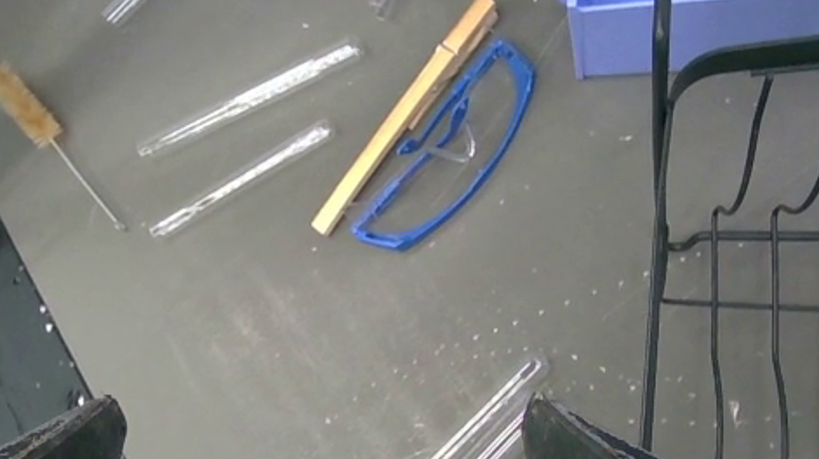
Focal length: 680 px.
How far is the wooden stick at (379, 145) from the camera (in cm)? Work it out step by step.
Actual size ≈ 17.7 cm
Opposite edges: (314, 229), (492, 2)
Apparent size = √((492 - 314)² + (229 - 2)²) = 288 px
Distance = focal length × actual size / apparent size = 680 × 17.7 / 288 = 41.8 cm
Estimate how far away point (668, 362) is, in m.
0.36
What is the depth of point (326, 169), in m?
0.46
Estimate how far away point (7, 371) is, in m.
0.52
